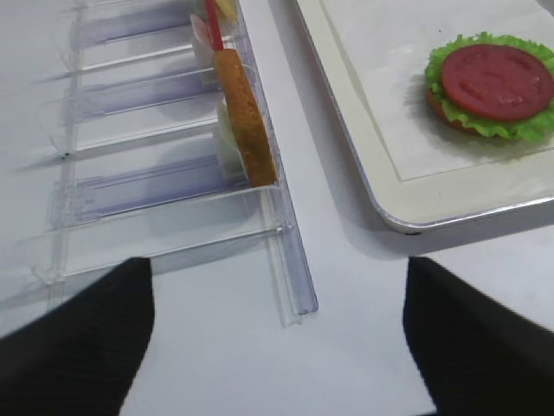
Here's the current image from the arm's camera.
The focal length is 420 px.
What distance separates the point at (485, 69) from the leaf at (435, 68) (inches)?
1.5 inches

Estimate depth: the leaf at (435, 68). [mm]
357 millimeters

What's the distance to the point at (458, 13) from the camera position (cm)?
42.5 centimeters

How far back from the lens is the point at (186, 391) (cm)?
25.8 centimeters

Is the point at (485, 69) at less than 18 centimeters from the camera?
No

